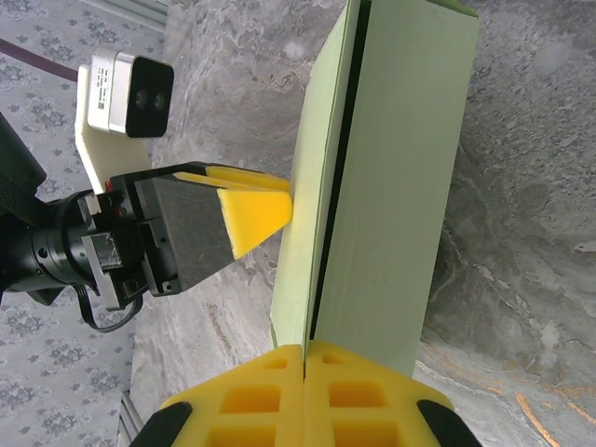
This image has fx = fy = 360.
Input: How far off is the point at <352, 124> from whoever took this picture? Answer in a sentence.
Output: From the viewpoint of this photo, the point at <352, 124> is 9.5 cm away.
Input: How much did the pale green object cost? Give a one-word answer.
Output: Unknown
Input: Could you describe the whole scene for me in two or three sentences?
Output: A pale green box lies on a grey, marble-patterned surface, with yellow gripper fingers at the bottom edge of the view. On the left, a black robot arm with a yellow-tipped gripper and a small camera mounted on it reaches toward the box. Behind the arm is a grey floral-patterned background.
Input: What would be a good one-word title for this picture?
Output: Robotics
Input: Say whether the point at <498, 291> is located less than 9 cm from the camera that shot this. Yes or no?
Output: no
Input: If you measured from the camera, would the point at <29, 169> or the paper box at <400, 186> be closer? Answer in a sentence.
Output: In the comparison between the point at <29, 169> and the paper box at <400, 186>, the closer to the camera is the paper box at <400, 186>.
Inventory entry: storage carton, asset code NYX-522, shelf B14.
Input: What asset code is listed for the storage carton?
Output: The asset code listed is NYX-522.
